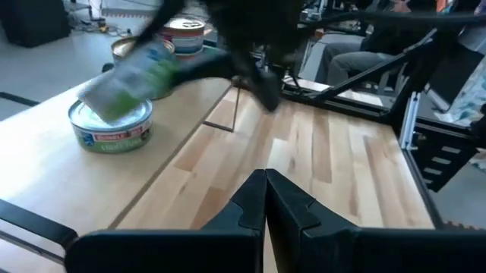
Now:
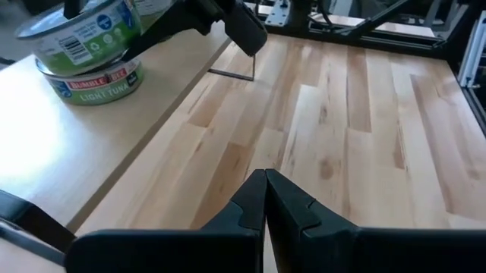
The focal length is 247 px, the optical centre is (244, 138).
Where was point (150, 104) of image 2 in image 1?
[155, 152]
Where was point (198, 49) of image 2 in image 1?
[193, 108]
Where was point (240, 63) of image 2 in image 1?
[221, 115]
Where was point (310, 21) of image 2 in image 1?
[283, 84]
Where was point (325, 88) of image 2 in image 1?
[294, 142]
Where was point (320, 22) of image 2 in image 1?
[290, 85]
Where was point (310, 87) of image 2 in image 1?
[281, 141]
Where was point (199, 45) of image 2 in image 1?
[194, 105]
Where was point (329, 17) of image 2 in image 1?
[298, 81]
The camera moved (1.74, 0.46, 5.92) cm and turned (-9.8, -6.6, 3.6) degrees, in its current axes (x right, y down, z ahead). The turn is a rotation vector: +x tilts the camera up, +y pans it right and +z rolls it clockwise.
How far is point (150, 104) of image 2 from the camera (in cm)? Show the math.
Same point in image 1: (155, 152)
Lens distortion: small
Corrected for the turn = (155, 152) rotated by (9.8, 6.6, -3.6) degrees = (186, 114)
Shift in x = 186 - 150 = 36 px
Pixels from centre = 186 - 244 = -58 px
Depth = (focal length * move right - pixels from centre * move ahead) / shift = (247 * 1.74 - (-58) * 5.92) / 36 = (429.78 - (-343.36)) / 36 = 773.14 / 36 = 21.5 cm
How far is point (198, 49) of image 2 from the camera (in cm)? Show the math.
Same point in image 1: (193, 108)
Lens distortion: small
Corrected for the turn = (193, 108) rotated by (9.8, 6.6, -3.6) degrees = (218, 67)
Shift in x = 218 - 198 = 20 px
Pixels from centre = 218 - 244 = -26 px
Depth = (focal length * move right - pixels from centre * move ahead) / shift = (247 * 1.74 - (-26) * 5.92) / 20 = (429.78 - (-153.92)) / 20 = 583.7 / 20 = 29.2 cm
